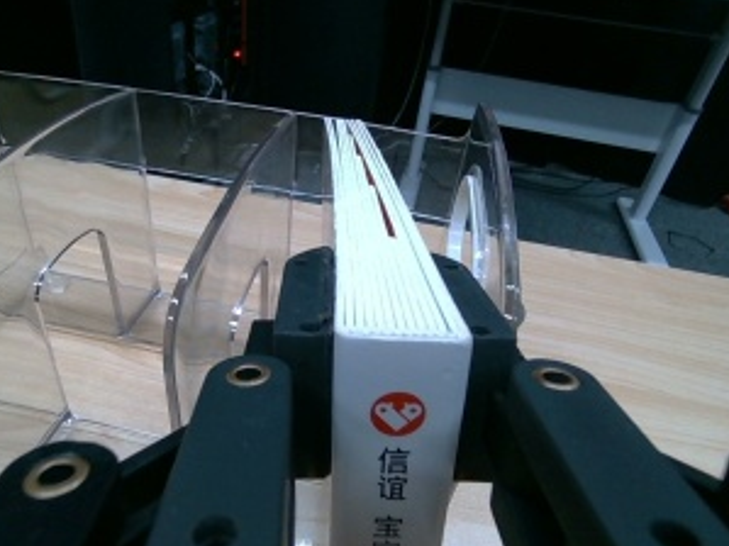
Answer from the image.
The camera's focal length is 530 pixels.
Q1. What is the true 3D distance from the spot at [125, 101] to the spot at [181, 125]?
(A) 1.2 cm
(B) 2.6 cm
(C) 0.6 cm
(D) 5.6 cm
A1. (B)

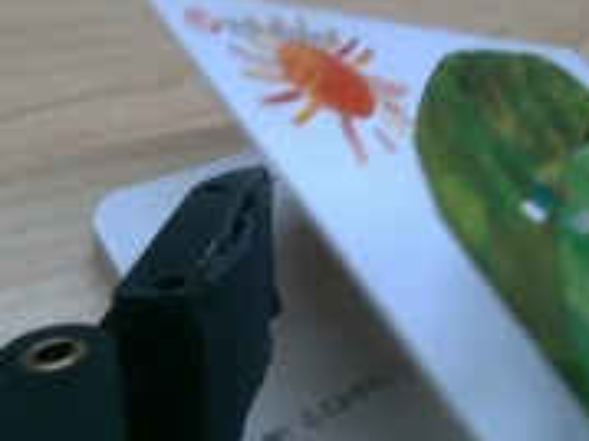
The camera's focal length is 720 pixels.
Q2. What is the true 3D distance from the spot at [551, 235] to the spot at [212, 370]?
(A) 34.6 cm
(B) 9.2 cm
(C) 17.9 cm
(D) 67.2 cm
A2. (B)

